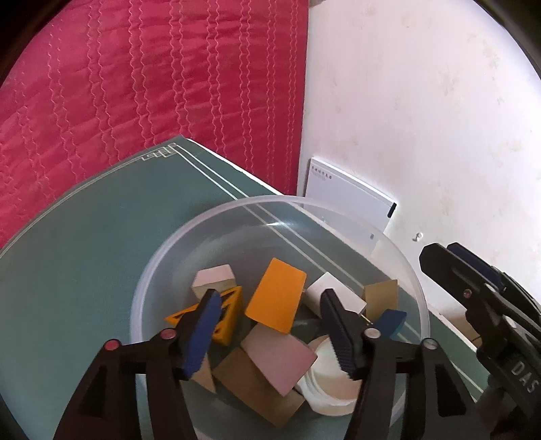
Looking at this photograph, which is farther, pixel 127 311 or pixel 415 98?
pixel 415 98

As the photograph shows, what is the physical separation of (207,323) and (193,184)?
0.776 feet

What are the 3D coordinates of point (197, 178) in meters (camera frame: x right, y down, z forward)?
(-0.111, -0.088, 0.290)

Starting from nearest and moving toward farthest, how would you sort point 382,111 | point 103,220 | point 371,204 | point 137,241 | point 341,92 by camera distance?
point 137,241 → point 103,220 → point 382,111 → point 341,92 → point 371,204

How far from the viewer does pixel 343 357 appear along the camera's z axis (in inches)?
2.86

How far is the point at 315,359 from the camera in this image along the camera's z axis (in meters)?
0.103

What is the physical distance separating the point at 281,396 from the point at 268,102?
71.4cm

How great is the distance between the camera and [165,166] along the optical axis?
320 millimetres

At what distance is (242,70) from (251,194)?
460 mm

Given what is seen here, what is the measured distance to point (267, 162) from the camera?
2.403 feet

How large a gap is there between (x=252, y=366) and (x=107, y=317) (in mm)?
142

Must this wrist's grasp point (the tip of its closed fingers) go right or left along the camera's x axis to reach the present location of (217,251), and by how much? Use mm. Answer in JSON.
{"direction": "left", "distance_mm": 49}

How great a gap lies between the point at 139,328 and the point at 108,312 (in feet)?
0.246

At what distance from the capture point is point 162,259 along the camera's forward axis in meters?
0.146

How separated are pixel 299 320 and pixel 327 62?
797mm

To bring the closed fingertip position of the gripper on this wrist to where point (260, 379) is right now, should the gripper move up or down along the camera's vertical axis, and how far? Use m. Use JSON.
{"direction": "down", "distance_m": 0.053}

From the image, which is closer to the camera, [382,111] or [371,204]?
[382,111]

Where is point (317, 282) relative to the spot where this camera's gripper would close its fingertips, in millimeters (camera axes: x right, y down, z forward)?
(34, -2, 20)

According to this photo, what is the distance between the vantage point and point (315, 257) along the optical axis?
7.74 inches

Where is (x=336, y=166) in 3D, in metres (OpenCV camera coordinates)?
(0.258, -0.284, 0.769)

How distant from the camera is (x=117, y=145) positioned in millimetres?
352

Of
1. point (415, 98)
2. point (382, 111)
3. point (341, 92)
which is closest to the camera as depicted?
point (415, 98)

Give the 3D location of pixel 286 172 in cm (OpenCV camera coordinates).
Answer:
(6.0, -27.4, 85.1)

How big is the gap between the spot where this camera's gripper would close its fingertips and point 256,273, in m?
0.053

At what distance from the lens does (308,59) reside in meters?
0.557

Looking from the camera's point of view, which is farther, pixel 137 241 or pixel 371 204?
pixel 371 204

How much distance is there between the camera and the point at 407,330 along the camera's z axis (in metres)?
0.135
